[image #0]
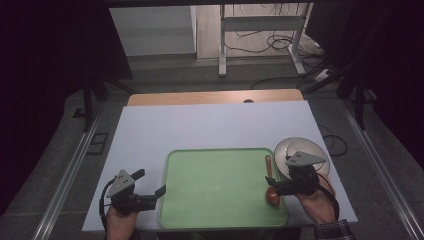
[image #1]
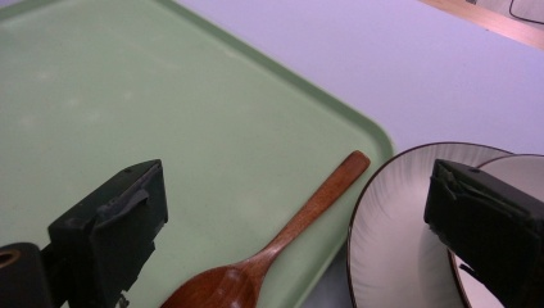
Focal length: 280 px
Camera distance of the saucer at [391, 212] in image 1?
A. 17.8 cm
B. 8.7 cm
A
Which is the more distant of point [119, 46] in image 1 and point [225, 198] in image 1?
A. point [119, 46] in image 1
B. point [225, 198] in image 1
A
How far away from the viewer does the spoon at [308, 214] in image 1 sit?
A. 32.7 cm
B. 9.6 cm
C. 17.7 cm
C
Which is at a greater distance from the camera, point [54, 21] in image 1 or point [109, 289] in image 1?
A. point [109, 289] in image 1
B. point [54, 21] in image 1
B
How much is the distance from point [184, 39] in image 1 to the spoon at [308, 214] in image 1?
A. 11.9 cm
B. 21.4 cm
B
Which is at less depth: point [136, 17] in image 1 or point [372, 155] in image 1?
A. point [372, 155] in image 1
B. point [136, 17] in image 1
A
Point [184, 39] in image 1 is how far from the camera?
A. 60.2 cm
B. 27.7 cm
B
